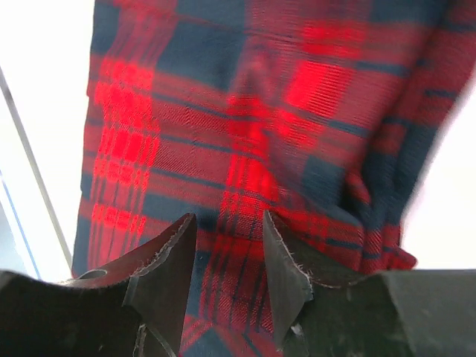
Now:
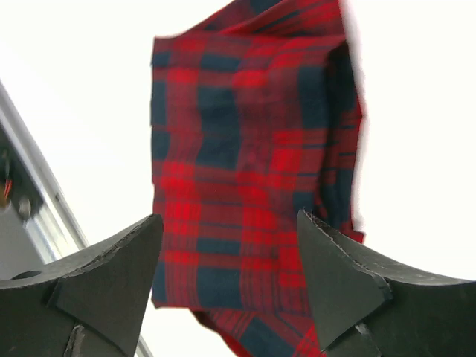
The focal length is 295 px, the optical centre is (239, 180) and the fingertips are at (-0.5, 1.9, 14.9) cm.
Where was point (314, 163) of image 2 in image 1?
[370, 106]
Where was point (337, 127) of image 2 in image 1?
[446, 26]
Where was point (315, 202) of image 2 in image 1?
[347, 179]
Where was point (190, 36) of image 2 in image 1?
out of view
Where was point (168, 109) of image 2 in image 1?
out of view
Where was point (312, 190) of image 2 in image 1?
[348, 158]
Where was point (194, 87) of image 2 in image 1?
out of view
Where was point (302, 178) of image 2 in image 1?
[336, 131]
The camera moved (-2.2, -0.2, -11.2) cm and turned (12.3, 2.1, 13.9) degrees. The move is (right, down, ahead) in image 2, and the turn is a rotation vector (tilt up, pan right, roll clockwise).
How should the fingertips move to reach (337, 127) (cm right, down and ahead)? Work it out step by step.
Same point in image 1: (446, 26)
Lens distortion: small
With the camera's turn undone = (446, 26) rotated by (-12.3, -2.1, -13.9) degrees = (381, 64)
Disparity in y = 64 - 127 = -63 px
Pixels from centre = 64 - 180 = -116 px
Depth = (focal length × move down - pixels from centre × move ahead) / disparity = (295 × (-0.2) - (-116) × (-11.2)) / (-63) = (-59 - 1299.2) / (-63) = -1358.2 / (-63) = 21.6 cm
Right of the camera = (x - centre x) × depth / focal length = (337 - 239) × 21.6 / 295 = 7.2 cm
Down from the camera = (y - centre y) × depth / focal length = (127 - 180) × 21.6 / 295 = -3.9 cm
From the fingertips = (right, down, depth) - fingertips = (7.2, -3.9, 21.6) - (-0.5, 1.9, 14.9) = (7.7, -5.8, 6.7) cm
Is that point where the fingertips would close? no
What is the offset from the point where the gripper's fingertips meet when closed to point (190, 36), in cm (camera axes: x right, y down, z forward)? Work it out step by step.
Same point in image 1: out of view, so can't triangulate
Depth by eye ≈ 25.9 cm
Right of the camera ≈ -4.4 cm
Down from the camera ≈ -12.8 cm
From the fingertips = (right, down, depth) - fingertips = (-4.4, -12.8, 25.9) - (-0.5, 1.9, 14.9) = (-3.9, -14.7, 11.0) cm
Is that point where the fingertips would close? no
